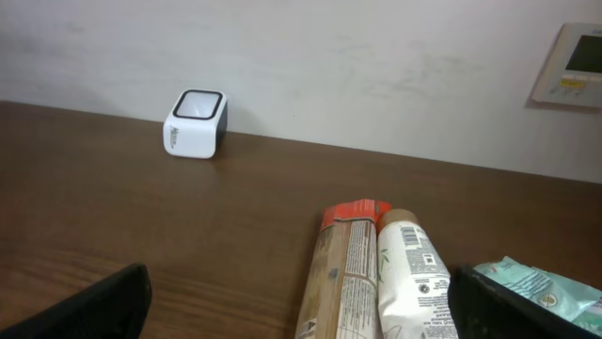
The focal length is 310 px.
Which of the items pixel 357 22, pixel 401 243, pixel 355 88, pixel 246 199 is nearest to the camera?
pixel 401 243

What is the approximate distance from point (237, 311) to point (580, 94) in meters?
0.632

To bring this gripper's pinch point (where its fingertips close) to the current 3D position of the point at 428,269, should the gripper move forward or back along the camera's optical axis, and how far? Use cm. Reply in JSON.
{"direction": "forward", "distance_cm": 14.7}

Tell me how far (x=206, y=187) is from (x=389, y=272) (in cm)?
30.4

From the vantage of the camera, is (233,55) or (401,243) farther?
(233,55)

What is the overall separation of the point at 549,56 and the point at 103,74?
2.756 feet

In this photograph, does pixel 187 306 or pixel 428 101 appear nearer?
pixel 187 306

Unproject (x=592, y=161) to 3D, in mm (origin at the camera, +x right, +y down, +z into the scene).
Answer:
(550, -13, 567)

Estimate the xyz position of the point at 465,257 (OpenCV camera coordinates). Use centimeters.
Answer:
(20.4, 10.9, 37.1)

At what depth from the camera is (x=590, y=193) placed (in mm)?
547

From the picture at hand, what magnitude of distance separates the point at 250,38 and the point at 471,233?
48.6 cm

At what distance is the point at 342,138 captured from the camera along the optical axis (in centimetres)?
62.8

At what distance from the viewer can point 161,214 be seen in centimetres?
39.6

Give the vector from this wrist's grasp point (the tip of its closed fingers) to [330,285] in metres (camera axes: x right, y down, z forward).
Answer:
(0.028, 0.065, 0.163)

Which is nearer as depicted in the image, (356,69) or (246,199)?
(246,199)

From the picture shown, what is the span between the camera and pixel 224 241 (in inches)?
14.21

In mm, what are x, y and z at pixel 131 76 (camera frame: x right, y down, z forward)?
(-352, -193, 638)

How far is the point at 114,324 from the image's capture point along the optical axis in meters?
0.079

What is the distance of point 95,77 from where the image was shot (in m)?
0.652

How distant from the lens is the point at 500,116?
554 mm

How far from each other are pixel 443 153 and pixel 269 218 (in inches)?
15.63

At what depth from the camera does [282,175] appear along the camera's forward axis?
0.511 m

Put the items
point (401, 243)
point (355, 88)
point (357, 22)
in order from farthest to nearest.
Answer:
point (355, 88)
point (357, 22)
point (401, 243)

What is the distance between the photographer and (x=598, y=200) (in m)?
0.528

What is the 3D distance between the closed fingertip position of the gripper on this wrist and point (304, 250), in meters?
0.272

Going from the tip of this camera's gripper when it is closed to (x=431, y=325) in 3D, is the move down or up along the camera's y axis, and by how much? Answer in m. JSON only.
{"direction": "down", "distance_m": 0.073}

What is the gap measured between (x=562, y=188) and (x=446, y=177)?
8.61 inches
